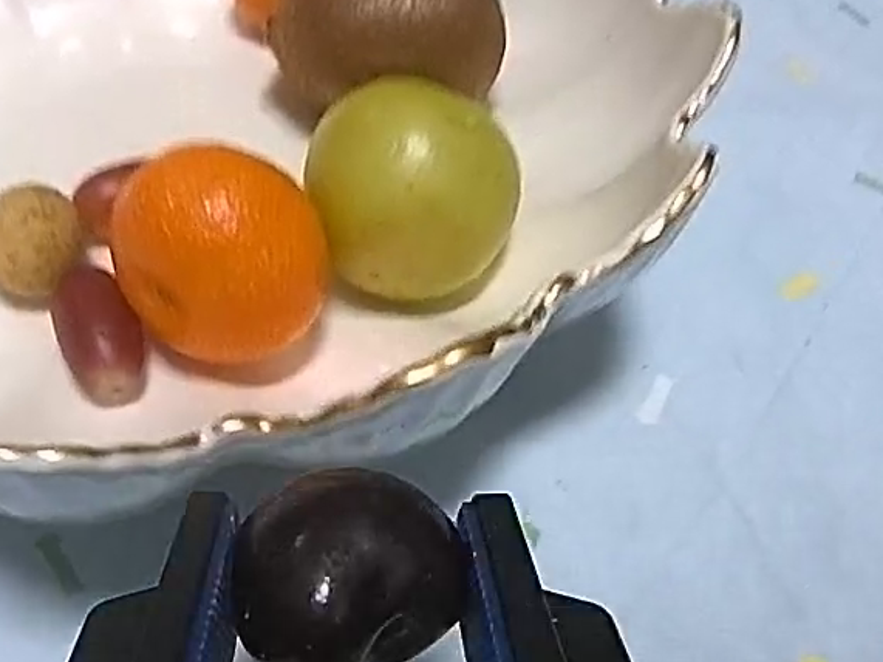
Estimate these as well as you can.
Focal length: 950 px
Input: Which of the kiwi at (362, 13) or the green fruit at (415, 181) would a wiper moving upward from the image's bottom border reach sooner?
Output: the green fruit
Input: If the robot kept only the left half of the image, would the tangerine at (217, 243) still be visible?
Output: yes
Input: Suppose someone exchanges the positions of the green fruit at (415, 181) and the tangerine at (217, 243); where would the tangerine at (217, 243) sit relative to the green fruit at (415, 181) in the photo, right or left?
Output: right
Input: Nudging the light blue speckled cloth at (826, 460) so it sits further from the image's vertical centre line means moving it which way, right or left?
Output: right
Input: Pushing it away from the image centre, which direction does the light blue speckled cloth at (826, 460) go: left or right?
Output: right
